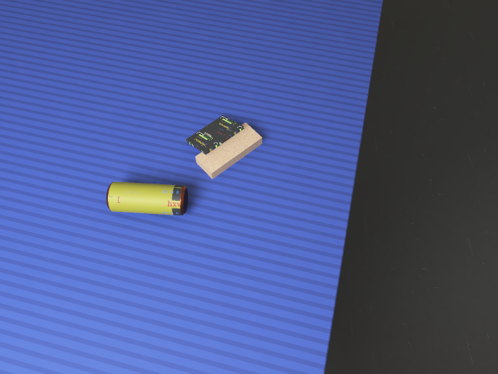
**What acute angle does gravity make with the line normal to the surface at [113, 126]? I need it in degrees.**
approx. 0°

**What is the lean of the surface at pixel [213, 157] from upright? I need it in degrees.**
approx. 90°

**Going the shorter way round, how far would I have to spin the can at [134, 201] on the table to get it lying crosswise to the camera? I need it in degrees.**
approx. 4°

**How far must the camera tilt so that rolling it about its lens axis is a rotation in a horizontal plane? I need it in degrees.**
approx. 31°

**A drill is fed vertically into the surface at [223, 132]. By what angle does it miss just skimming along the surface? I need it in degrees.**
approx. 68°

